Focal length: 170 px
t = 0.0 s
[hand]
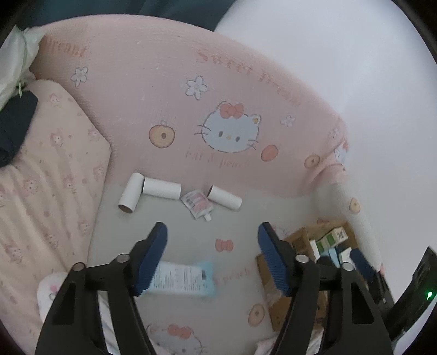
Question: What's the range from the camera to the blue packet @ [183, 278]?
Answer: About 0.310 m

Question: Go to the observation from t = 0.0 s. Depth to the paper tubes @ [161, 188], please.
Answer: About 0.421 m

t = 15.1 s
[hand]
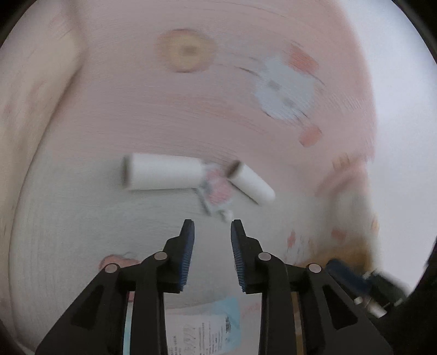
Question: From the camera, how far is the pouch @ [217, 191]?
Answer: About 0.266 m

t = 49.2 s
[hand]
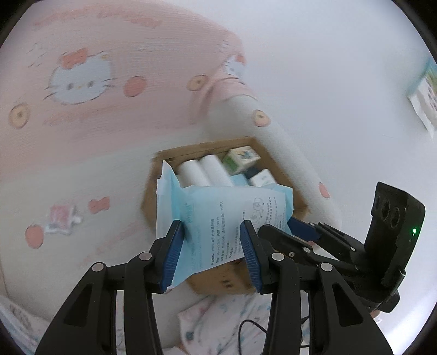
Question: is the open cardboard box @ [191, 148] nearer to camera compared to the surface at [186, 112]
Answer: Yes

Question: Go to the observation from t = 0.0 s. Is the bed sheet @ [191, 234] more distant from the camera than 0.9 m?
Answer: No

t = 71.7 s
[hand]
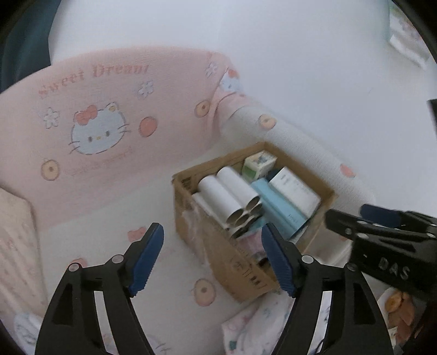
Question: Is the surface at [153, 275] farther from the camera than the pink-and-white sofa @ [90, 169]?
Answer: No

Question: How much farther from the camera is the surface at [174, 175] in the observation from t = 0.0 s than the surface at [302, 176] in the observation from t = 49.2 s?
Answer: 0.063 m

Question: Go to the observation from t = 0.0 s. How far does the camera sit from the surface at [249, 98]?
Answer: About 0.411 m

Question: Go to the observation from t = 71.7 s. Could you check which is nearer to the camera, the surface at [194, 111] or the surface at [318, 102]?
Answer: The surface at [318, 102]

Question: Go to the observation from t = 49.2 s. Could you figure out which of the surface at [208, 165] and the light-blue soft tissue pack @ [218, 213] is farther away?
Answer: The surface at [208, 165]

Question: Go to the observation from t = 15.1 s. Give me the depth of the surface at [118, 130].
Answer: About 0.198 m

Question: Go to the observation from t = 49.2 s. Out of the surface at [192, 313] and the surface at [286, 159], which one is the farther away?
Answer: The surface at [286, 159]

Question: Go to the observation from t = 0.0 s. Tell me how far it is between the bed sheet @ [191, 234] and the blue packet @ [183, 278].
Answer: About 0.130 m

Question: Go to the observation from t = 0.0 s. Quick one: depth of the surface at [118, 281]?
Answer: About 0.058 m

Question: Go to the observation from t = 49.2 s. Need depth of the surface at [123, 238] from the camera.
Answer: About 0.327 m

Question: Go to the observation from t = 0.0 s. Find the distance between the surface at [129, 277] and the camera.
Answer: About 0.063 m

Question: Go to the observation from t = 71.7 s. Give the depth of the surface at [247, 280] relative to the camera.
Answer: About 0.231 m

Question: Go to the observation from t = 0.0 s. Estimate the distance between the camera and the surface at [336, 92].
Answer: About 0.454 m

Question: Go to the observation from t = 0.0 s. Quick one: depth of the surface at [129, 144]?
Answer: About 0.397 m

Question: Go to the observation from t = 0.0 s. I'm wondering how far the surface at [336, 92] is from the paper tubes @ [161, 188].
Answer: About 0.703 m

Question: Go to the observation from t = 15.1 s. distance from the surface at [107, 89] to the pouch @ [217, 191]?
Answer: About 0.223 m

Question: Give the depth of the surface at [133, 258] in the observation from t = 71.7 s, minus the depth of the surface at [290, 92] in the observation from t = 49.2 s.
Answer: -0.411 m

